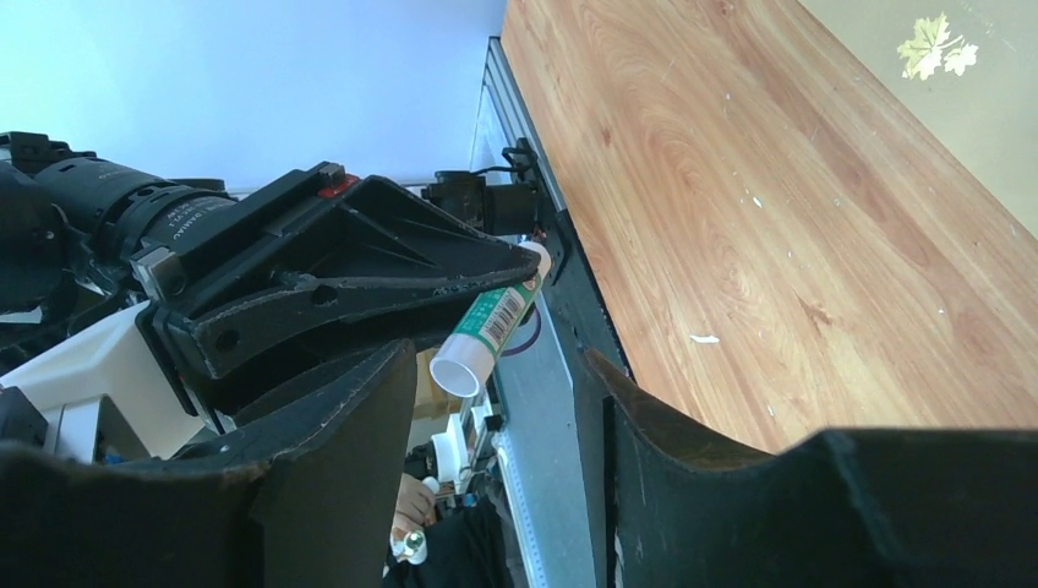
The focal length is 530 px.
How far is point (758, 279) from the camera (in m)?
0.314
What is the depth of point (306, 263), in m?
0.192
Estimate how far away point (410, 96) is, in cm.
83.4
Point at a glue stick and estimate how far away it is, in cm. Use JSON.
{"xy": [463, 361], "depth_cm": 17.2}
